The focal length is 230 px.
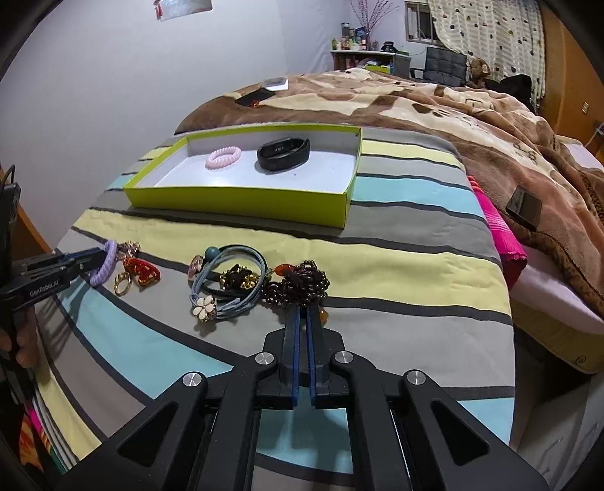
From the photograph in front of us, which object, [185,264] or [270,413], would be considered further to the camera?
[185,264]

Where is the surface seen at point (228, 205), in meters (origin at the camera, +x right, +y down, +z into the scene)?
(-0.063, -0.042, 0.195)

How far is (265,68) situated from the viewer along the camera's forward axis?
144.2 cm

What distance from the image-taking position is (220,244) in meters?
0.180

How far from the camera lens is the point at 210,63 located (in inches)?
44.15

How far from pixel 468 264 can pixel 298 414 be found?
0.149 meters

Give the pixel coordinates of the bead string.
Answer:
(302, 285)

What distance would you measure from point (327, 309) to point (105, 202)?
39.6 centimetres

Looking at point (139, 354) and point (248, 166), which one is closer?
point (139, 354)

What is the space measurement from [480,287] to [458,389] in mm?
74

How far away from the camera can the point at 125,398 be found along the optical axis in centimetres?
9.9

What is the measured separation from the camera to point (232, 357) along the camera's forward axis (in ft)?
0.397

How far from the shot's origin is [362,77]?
1.025 meters

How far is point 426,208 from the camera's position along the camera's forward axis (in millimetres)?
182

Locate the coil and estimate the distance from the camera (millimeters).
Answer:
(104, 268), 166 millimeters

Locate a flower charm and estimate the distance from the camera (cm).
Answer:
[204,308], 13.0 cm

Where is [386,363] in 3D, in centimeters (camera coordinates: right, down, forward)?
(4.6, 5.9, 10.9)

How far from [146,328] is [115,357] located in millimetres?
39

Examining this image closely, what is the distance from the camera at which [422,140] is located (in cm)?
28.3

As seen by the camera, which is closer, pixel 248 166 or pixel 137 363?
pixel 137 363

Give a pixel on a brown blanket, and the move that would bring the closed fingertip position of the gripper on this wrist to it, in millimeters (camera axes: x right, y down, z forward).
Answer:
(453, 125), offset (439, -405, 356)
